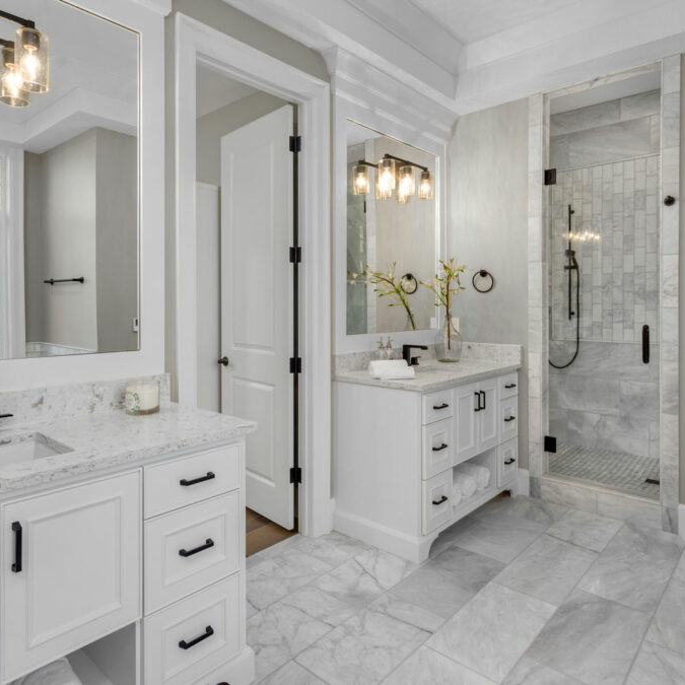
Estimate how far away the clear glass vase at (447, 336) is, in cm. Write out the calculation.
Endpoints: (450, 316), (445, 362)
True size ~ 33.1 cm
Apparent size = sqrt((450 - 445)**2 + (362 - 316)**2) = 46 px
Focal length ~ 540 px
Distance = focal length * true size / apparent size = 540 * 33.1 / 46 = 388.6 cm
